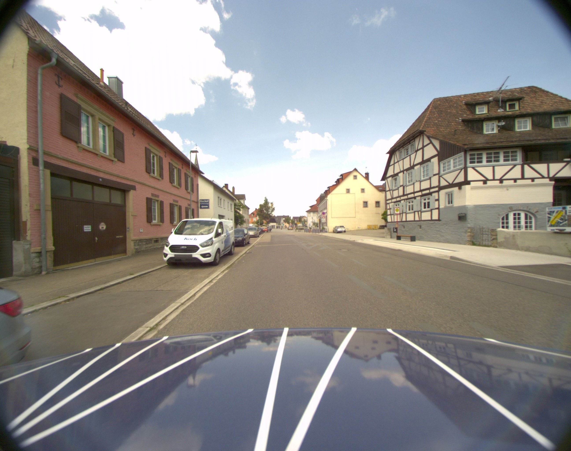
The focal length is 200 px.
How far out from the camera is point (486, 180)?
484 inches

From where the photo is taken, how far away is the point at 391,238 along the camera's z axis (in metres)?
21.2

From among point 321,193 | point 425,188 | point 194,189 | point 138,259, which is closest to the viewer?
point 138,259

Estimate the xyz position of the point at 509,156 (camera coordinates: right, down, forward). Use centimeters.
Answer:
(1350, -429, 1213)

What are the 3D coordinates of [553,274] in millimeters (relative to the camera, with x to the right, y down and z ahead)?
(8357, 1474, 6276)

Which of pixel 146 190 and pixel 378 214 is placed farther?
pixel 378 214

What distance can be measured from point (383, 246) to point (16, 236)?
17.9 meters

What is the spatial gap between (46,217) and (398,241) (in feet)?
67.8

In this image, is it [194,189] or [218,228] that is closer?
[218,228]

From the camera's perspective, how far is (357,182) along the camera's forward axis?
43.7 meters

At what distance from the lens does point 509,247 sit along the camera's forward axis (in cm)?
1009

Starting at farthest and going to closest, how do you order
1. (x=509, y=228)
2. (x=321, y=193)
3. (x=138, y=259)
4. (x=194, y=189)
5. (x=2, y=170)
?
1. (x=321, y=193)
2. (x=194, y=189)
3. (x=509, y=228)
4. (x=138, y=259)
5. (x=2, y=170)

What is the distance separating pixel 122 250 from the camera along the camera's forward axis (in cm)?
1053

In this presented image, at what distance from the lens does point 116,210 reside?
33.6 ft

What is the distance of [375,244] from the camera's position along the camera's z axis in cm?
1638

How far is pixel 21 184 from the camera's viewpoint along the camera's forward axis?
20.4 ft

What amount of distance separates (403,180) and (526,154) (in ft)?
24.4

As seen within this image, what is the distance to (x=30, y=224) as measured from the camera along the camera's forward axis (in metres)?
6.33

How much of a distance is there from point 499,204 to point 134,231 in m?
21.5

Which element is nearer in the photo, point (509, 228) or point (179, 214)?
point (509, 228)

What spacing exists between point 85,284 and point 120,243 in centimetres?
555

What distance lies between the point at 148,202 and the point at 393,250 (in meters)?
15.8

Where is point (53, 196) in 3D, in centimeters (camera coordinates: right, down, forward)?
(-850, -116, 732)
